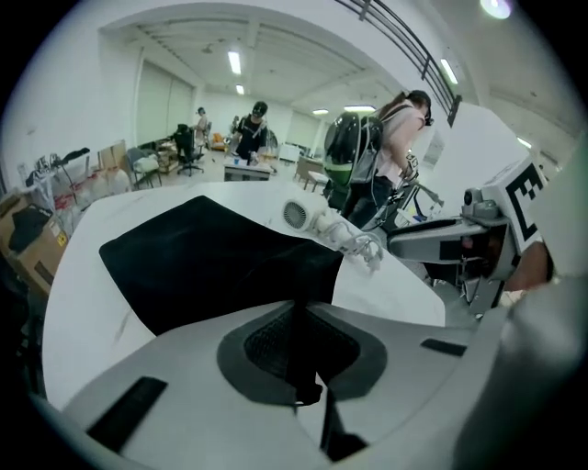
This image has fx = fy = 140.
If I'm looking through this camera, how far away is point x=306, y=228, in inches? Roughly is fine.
12 in

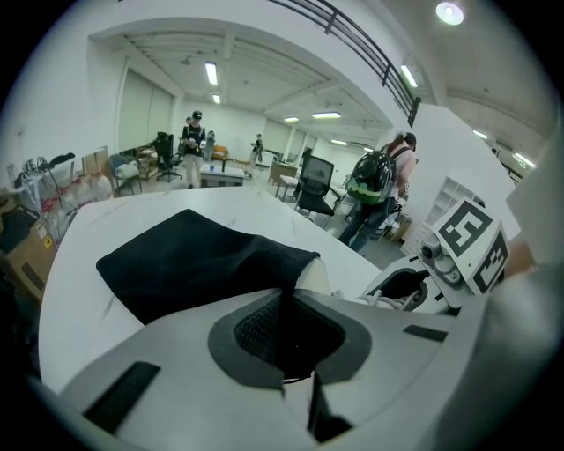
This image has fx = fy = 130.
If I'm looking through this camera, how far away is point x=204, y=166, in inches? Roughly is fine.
63 in

